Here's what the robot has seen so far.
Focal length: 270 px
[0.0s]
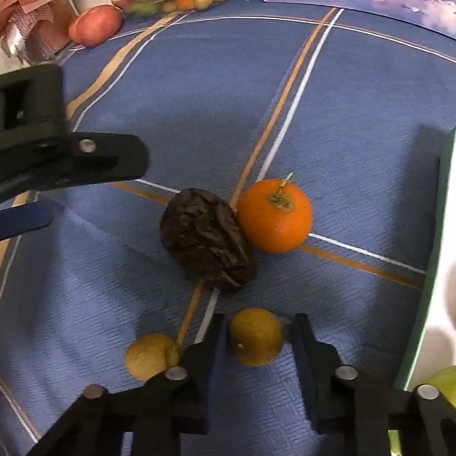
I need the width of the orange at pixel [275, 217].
around 3.3 centimetres
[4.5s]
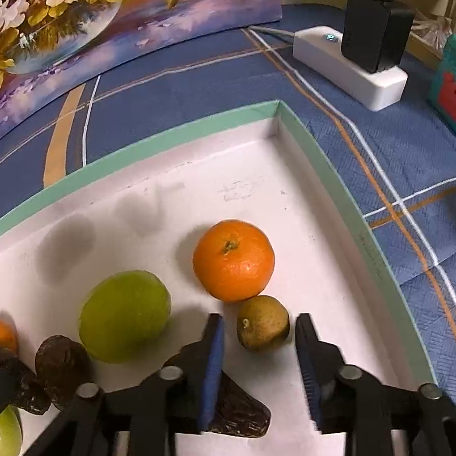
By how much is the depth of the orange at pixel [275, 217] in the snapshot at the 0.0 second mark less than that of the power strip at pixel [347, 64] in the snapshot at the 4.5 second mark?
6.9 centimetres
